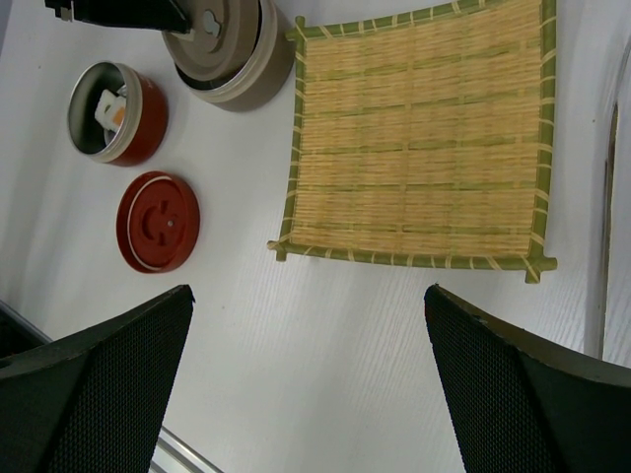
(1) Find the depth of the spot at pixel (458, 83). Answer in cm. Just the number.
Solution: 30.2
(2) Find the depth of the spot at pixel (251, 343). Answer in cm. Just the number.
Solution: 38.2
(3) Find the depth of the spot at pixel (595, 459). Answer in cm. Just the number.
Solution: 6.3
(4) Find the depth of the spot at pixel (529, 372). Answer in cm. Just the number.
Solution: 8.0
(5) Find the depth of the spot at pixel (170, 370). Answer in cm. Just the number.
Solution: 12.8
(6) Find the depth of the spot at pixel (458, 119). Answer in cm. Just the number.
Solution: 30.1
